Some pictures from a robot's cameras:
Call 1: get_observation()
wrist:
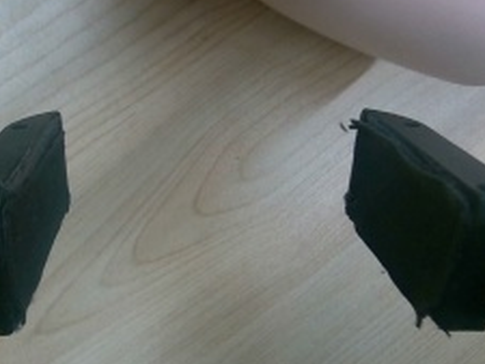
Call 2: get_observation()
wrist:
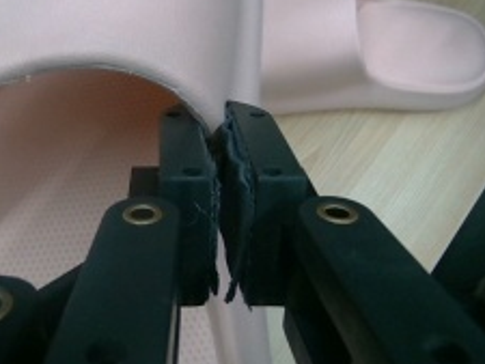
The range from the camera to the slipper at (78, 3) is 10 cm.
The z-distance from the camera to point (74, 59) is 9 cm.
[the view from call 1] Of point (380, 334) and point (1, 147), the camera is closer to point (1, 147).
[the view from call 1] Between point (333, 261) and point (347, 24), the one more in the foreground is point (347, 24).
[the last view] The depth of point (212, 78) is 12 cm.
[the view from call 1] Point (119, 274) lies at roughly 18 cm from the camera.
